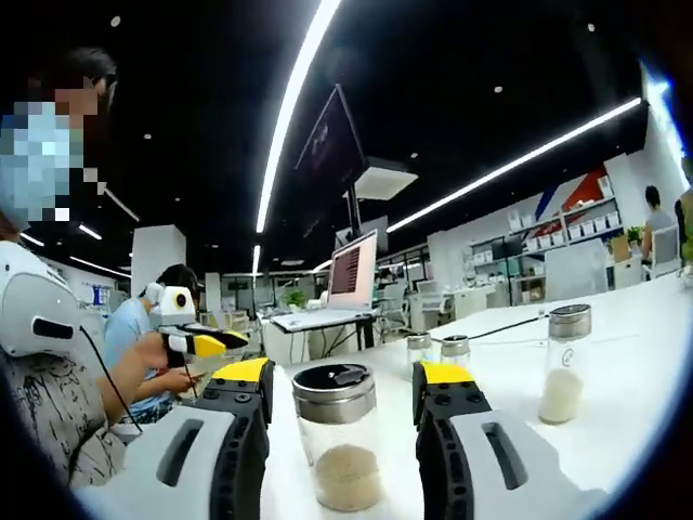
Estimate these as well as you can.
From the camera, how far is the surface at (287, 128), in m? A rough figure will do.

1.99

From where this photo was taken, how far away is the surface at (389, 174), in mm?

3126

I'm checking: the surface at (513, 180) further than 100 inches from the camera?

yep

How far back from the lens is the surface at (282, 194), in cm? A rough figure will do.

385

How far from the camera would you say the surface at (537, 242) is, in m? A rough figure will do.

3.57

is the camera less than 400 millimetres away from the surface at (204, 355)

yep

